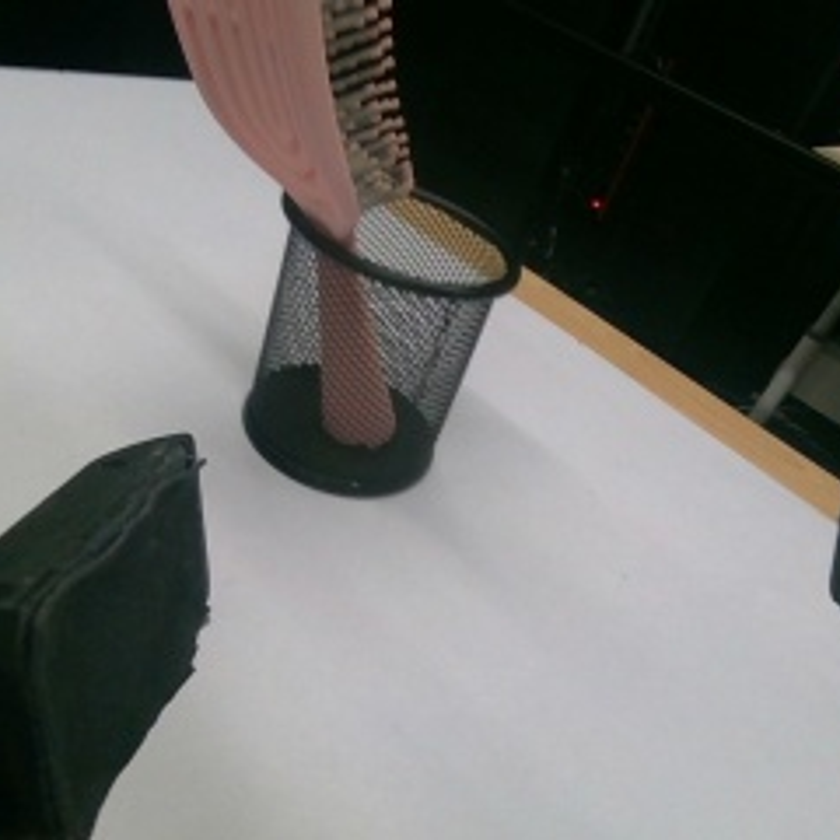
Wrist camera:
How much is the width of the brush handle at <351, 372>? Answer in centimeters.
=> roughly 2.1 centimeters
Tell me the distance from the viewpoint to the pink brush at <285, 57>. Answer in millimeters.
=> roughly 193 millimeters
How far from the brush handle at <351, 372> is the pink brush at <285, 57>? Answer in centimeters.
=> roughly 11.0 centimeters
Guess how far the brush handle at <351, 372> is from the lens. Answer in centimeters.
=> roughly 27.2 centimeters
